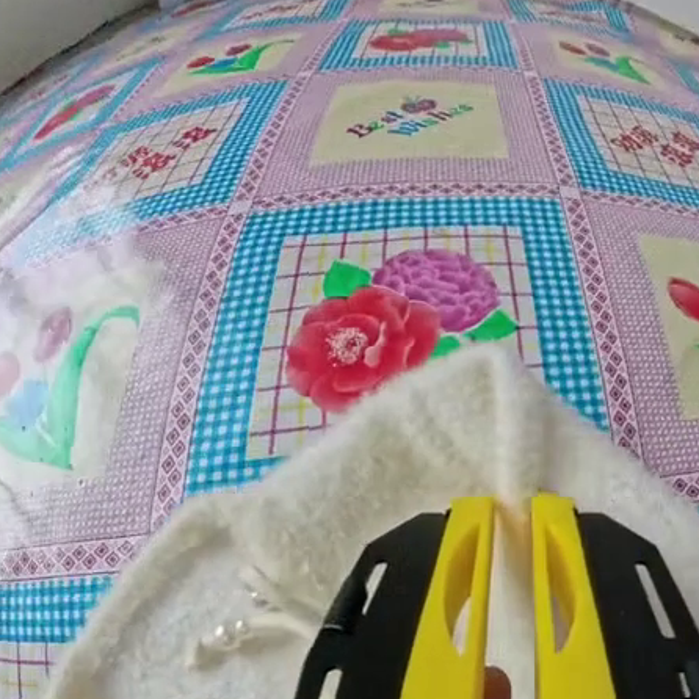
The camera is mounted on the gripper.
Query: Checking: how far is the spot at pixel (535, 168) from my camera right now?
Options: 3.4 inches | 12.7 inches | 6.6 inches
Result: 12.7 inches
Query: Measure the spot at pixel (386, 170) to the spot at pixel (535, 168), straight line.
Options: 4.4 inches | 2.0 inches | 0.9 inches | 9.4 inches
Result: 4.4 inches
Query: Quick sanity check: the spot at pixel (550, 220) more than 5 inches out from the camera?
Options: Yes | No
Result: Yes
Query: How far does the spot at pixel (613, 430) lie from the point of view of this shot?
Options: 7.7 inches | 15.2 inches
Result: 7.7 inches
